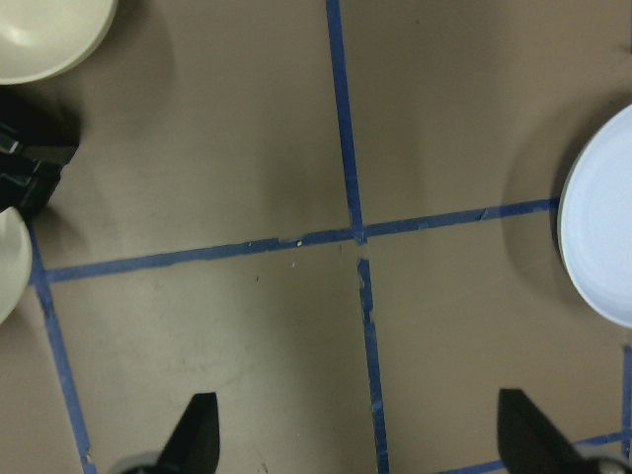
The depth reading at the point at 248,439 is 411 millimetres.
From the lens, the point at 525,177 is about 395 millimetres away.
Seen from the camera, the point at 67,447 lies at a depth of 390 millimetres.
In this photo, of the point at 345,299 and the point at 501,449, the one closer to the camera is the point at 501,449.
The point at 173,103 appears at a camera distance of 345 millimetres.
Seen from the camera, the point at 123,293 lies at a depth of 370 millimetres.
